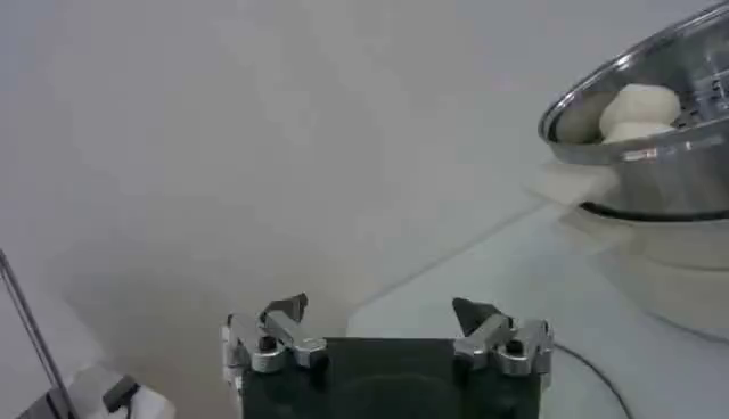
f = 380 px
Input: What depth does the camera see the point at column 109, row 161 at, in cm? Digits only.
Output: 69.4
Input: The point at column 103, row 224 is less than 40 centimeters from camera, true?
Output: no
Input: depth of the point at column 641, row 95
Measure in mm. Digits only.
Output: 405
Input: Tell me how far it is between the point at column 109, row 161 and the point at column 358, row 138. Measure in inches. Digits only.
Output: 18.3
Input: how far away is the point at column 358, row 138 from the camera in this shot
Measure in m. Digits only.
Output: 0.672
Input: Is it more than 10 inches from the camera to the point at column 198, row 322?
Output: yes
